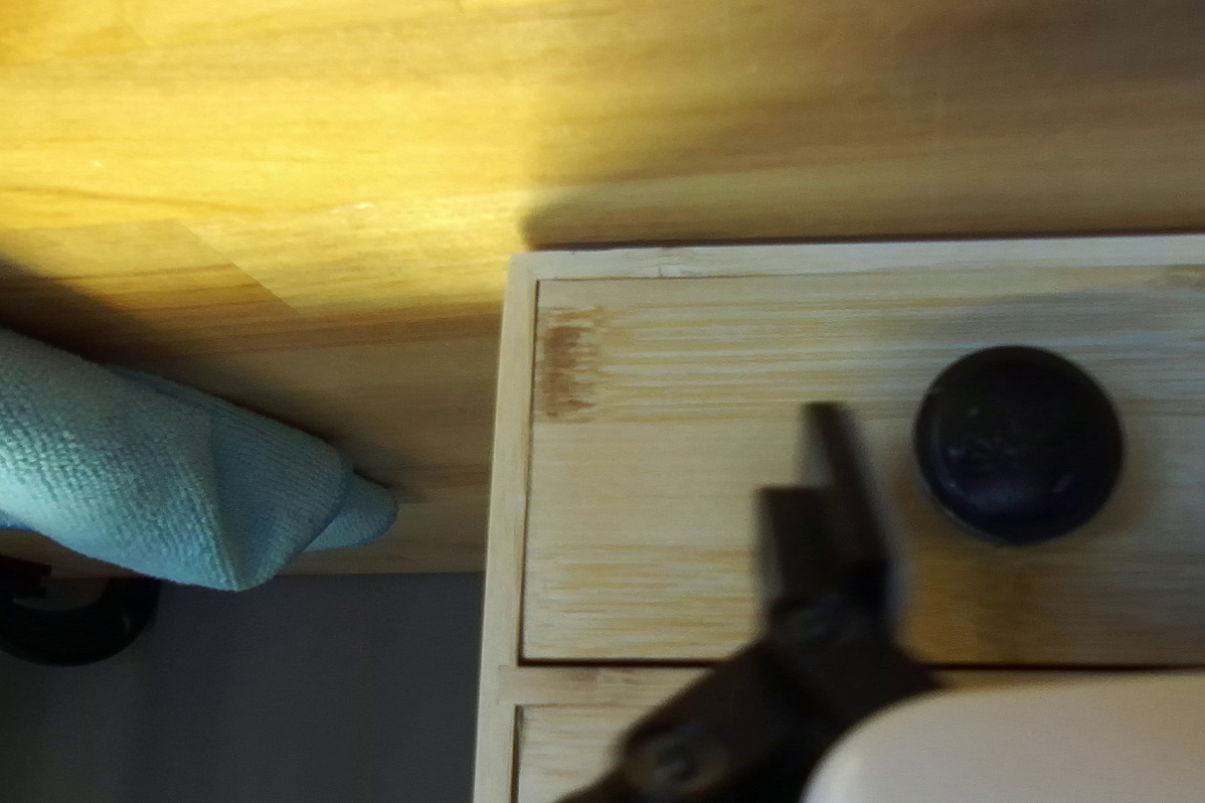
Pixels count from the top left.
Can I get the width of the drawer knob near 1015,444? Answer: 0.030 m.
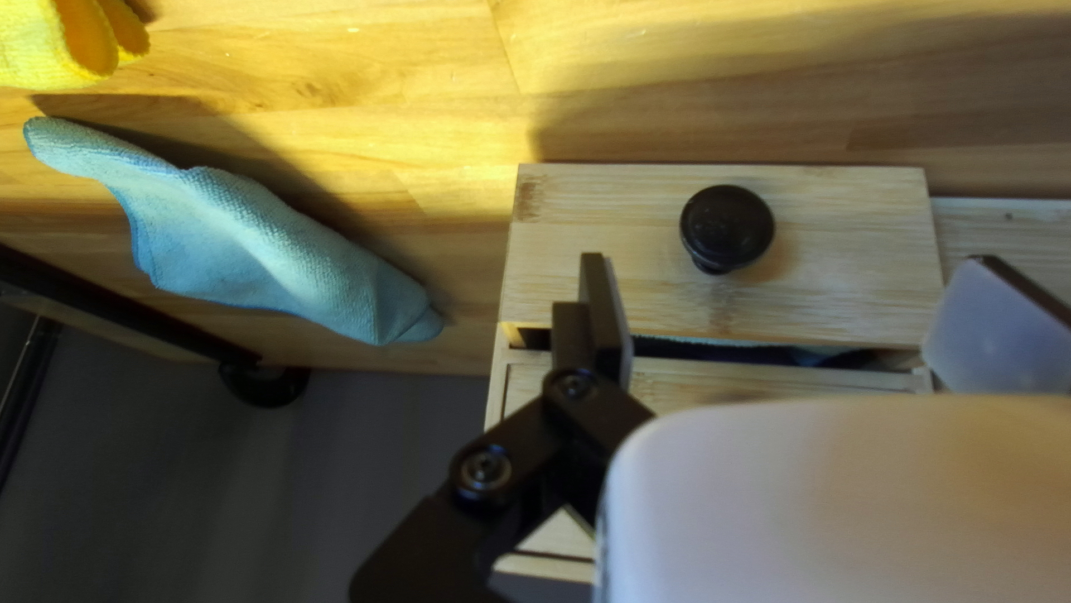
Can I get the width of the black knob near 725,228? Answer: 0.031 m.
